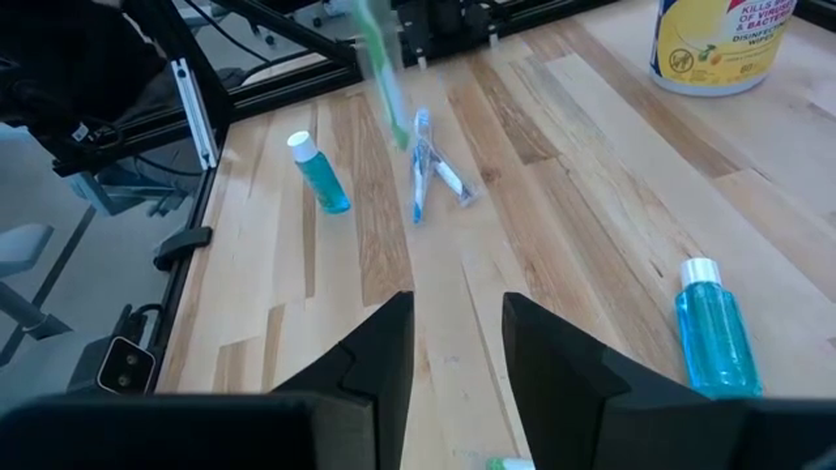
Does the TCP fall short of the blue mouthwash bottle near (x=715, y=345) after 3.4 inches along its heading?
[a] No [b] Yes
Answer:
b
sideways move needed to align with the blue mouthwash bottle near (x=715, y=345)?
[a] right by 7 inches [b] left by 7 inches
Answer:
a
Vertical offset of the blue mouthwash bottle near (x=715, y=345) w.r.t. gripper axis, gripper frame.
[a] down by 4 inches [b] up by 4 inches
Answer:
a
